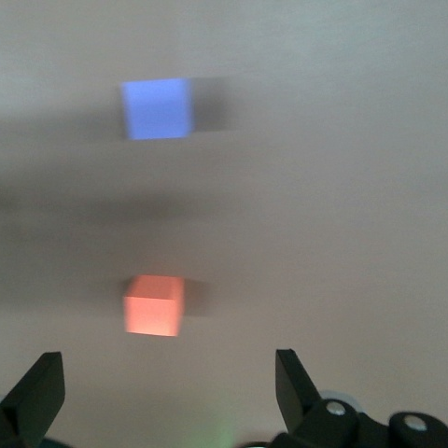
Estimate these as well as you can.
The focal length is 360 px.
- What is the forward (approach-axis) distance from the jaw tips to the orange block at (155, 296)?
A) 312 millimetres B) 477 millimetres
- A) 312 millimetres
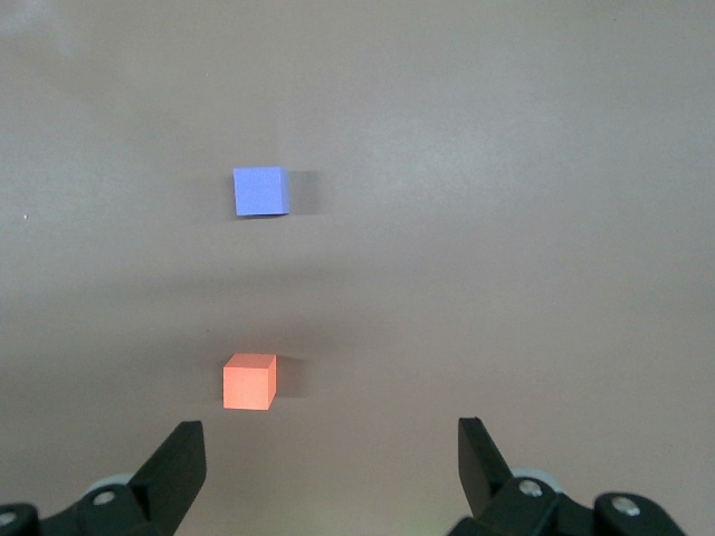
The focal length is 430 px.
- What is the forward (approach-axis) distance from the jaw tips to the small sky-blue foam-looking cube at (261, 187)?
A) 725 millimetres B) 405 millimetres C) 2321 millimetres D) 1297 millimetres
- B) 405 millimetres
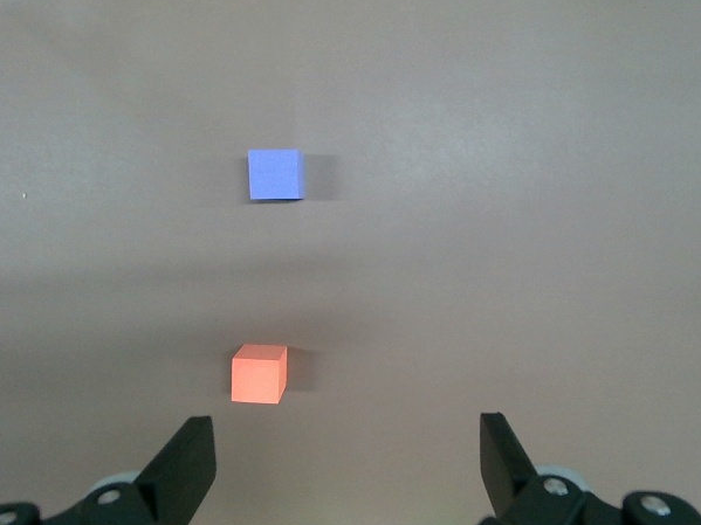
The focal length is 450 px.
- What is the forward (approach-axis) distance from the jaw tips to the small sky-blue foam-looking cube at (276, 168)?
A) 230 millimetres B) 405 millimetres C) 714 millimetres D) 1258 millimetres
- B) 405 millimetres
